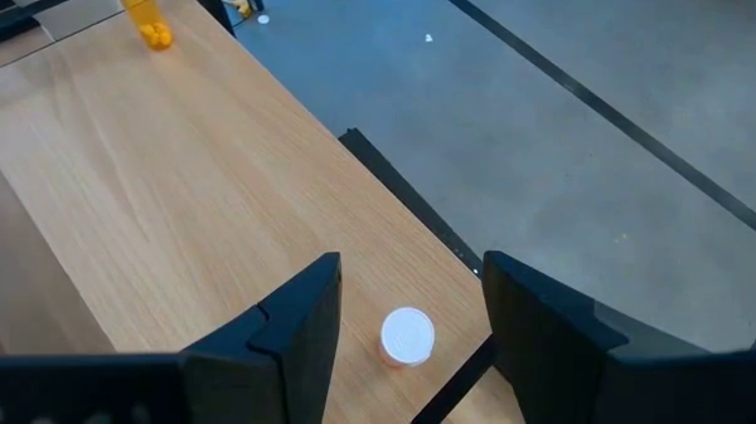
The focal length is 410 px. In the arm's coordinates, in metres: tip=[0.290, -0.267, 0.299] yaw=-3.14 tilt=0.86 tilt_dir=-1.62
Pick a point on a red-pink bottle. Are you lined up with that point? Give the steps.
Red-pink bottle: pixel (408, 336)
Where the gripper would land, going straight down: (389, 334)
Gap right in the image ~ 0.010 m
Gap up in the image ~ -0.001 m
Image right, in the arm's axes = (cos(yaw), sin(yaw)) = (cos(-3.14), sin(-3.14)) = (-1.000, -0.002)
Image up, in the arm's axes = (-sin(yaw), cos(yaw)) = (0.002, -1.000)
Move = gap right * image right + gap up * image up = 0.010 * (-1.000, -0.002) + (-0.001) * (0.002, -1.000) = (-0.010, 0.001) m
New position = tip + move = (0.290, -0.267) + (-0.010, 0.001) = (0.280, -0.266) m
Distance to move = sqrt((-0.010)**2 + 0.001**2) = 0.010 m
Lined up (within 0.02 m)? 0.010 < 0.02, so yes
